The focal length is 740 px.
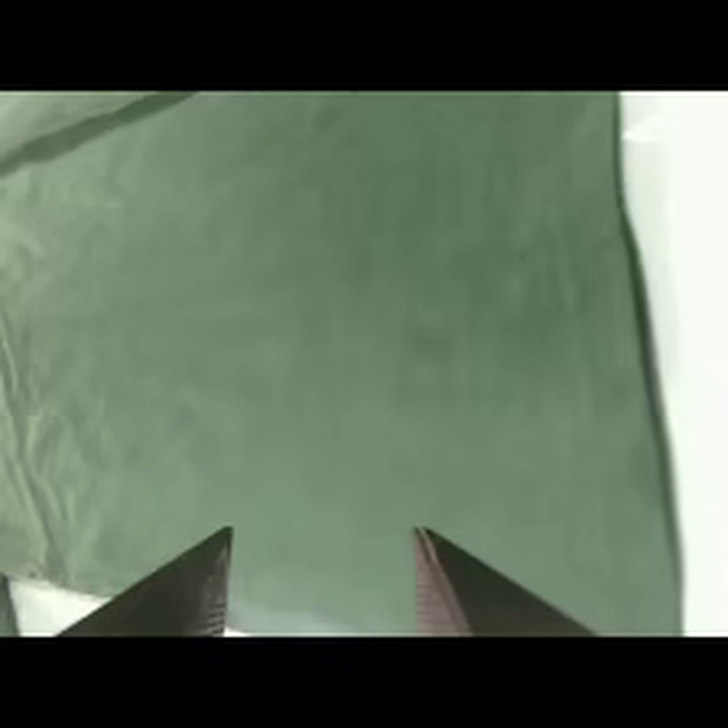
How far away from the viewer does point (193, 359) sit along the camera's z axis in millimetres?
328

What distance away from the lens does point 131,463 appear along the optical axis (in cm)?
37.8

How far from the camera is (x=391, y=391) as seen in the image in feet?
0.851

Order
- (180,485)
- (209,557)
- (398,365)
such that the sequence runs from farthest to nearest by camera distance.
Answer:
1. (180,485)
2. (398,365)
3. (209,557)

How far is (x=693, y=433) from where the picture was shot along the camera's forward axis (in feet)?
0.644

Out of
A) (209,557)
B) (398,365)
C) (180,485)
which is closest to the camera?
(209,557)

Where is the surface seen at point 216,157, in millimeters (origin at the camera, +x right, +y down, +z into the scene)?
(-39, -97, 293)

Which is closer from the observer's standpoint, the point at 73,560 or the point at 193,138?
the point at 193,138

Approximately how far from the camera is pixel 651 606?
0.213m

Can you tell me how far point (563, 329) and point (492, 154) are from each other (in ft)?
0.182

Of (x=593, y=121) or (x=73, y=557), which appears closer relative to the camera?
(x=593, y=121)

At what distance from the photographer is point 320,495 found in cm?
29.3

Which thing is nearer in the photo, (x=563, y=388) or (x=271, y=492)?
(x=563, y=388)

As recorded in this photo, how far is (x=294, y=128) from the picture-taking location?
10.42 inches

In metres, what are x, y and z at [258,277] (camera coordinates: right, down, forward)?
(-0.023, -0.050, 0.291)

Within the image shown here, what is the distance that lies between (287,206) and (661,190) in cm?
13.0

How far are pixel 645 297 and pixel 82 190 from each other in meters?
0.264

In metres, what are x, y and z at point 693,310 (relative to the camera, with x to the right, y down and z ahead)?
(0.096, -0.024, 0.191)

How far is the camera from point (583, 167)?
20.1 cm

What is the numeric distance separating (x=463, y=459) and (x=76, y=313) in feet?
0.749

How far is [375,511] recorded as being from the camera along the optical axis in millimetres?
276

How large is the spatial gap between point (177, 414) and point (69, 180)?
12.7 cm

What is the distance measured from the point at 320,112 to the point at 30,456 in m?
0.290
